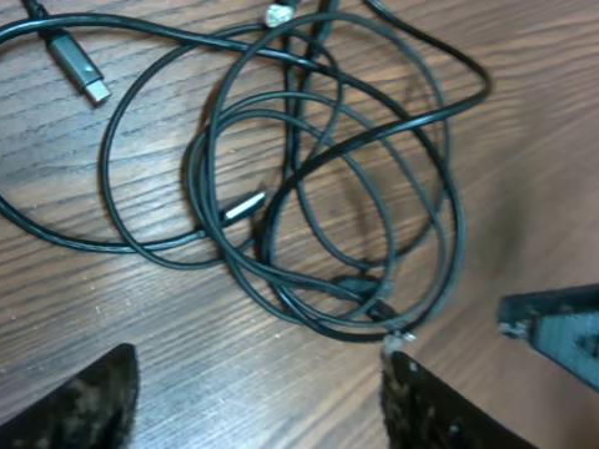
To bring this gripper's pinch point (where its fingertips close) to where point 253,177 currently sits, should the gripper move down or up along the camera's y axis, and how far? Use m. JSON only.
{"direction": "up", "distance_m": 0.058}

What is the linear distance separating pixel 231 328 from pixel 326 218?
79 mm

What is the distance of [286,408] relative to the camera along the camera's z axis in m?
0.220

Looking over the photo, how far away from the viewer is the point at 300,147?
21.6 cm

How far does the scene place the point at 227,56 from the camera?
0.198 meters

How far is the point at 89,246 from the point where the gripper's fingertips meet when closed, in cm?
11.0

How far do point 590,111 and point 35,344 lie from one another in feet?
1.402

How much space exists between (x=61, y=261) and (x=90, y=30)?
100 mm

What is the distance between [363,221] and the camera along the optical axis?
0.794ft

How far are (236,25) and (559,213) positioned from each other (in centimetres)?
29.0

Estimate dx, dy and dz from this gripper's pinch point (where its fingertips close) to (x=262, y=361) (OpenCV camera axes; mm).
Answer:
(-11, 38, 117)

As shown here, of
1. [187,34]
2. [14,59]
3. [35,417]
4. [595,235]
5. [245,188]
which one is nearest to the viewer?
[35,417]

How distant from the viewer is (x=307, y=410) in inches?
8.93

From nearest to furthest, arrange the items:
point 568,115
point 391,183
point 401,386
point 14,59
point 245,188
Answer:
point 401,386 < point 14,59 < point 245,188 < point 391,183 < point 568,115

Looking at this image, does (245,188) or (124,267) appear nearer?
(124,267)

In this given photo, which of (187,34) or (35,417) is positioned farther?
(187,34)

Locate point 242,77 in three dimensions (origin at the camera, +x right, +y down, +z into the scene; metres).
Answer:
(-0.029, -0.074, 0.202)

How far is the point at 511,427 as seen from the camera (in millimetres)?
315

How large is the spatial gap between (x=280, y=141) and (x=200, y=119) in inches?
1.72

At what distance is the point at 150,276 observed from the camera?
18.3 cm

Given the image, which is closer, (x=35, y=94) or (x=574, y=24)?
(x=35, y=94)

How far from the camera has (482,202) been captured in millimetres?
292

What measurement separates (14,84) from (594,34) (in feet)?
1.385

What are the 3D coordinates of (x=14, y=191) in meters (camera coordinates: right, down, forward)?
(-0.116, -0.013, 0.155)

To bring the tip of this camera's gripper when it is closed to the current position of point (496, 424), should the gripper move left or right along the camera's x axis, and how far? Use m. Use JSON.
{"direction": "right", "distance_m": 0.039}

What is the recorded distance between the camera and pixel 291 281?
203 mm

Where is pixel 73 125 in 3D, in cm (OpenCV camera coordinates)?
(-9.6, -4.2, 16.5)
